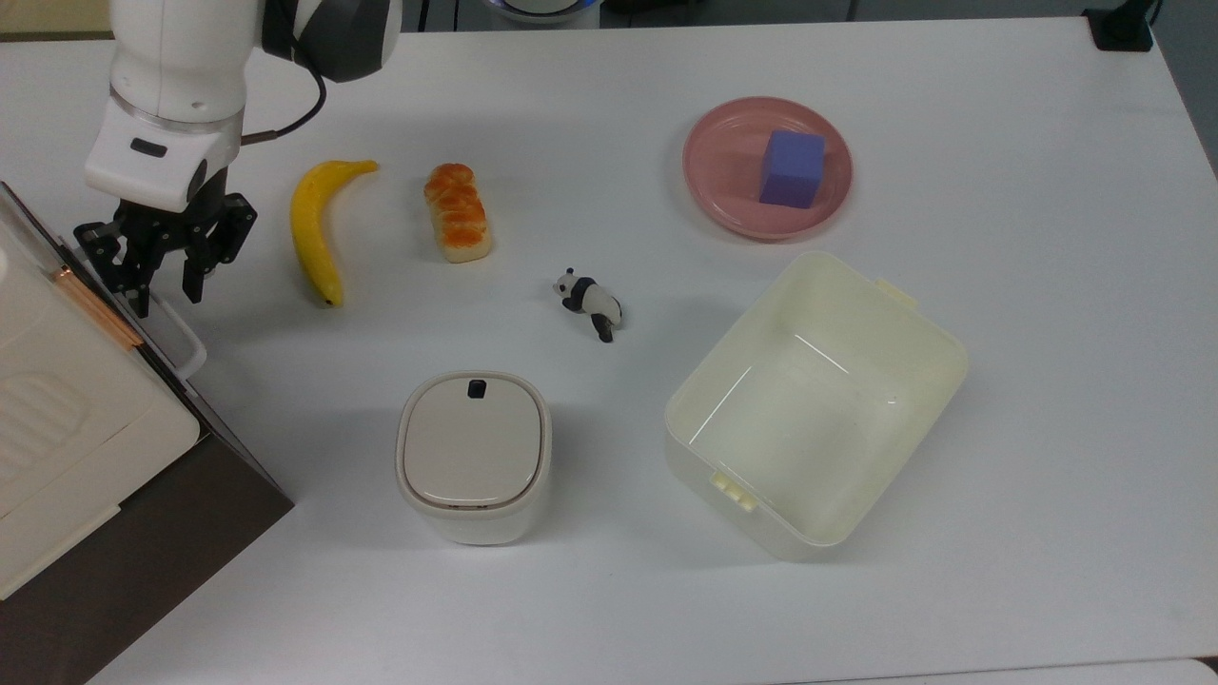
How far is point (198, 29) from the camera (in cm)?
52.9
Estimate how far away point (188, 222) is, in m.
0.649
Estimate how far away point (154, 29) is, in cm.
52.4
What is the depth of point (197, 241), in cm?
70.0
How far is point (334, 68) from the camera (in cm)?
63.4
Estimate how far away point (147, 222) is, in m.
0.655
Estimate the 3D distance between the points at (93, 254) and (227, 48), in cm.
21.1
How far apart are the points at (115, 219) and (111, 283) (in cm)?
5.6
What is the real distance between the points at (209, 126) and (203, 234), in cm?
13.8
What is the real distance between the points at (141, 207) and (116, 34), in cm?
13.8
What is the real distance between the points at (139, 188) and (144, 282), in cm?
16.6
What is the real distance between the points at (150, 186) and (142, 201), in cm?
1.3
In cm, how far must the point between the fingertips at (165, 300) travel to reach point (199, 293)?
2.9
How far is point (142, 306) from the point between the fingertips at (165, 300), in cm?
3.1
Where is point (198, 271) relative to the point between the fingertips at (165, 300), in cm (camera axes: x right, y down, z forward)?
3.4, -2.4, -1.0
